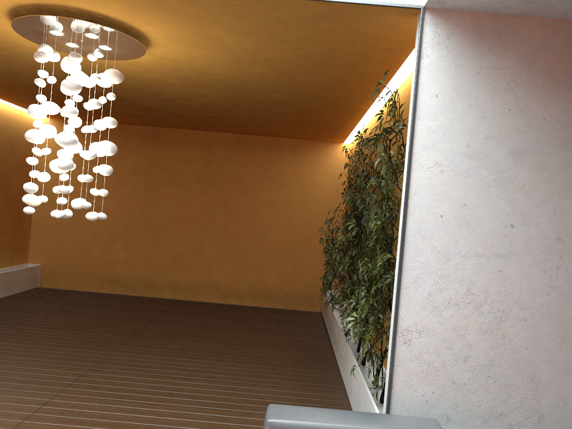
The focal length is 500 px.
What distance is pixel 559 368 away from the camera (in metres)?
3.01

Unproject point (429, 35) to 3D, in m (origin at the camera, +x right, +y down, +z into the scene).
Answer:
(0.87, -1.09, 3.01)

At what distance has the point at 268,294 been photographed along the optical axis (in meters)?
8.73

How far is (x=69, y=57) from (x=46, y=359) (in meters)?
2.99

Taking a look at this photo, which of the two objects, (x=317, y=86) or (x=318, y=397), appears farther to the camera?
(x=317, y=86)

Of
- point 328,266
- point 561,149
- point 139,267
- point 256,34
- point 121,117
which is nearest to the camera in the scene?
point 561,149

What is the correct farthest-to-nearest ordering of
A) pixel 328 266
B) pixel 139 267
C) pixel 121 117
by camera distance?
pixel 139 267 → pixel 121 117 → pixel 328 266

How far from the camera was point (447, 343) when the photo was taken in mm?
3011

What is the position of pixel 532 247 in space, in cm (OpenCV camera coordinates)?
(150, 20, 301)

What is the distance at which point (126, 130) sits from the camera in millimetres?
8751

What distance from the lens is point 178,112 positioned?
282 inches

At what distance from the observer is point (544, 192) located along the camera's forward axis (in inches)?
118

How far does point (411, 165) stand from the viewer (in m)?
3.01

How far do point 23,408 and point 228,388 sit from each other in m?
1.69

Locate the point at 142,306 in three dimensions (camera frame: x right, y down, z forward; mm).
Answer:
(-2263, 1460, 7823)

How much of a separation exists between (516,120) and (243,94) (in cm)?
339

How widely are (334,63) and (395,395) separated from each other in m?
2.72

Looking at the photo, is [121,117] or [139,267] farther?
[139,267]

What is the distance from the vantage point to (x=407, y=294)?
3014mm

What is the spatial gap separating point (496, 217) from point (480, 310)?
574 millimetres

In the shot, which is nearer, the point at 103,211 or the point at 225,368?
the point at 225,368

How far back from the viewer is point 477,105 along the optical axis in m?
3.01

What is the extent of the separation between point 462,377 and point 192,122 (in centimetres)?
609
